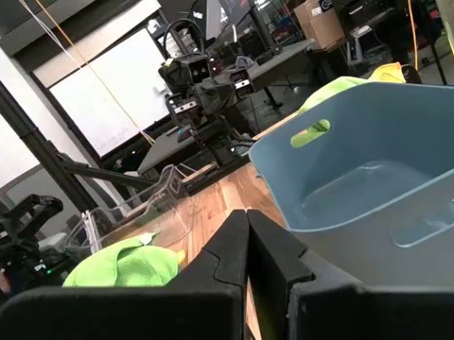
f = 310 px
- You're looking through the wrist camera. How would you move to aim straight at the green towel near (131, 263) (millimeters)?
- 137 mm left; 220 mm down
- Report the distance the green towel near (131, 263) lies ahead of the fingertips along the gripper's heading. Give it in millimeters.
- 263 mm
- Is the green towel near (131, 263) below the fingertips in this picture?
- yes
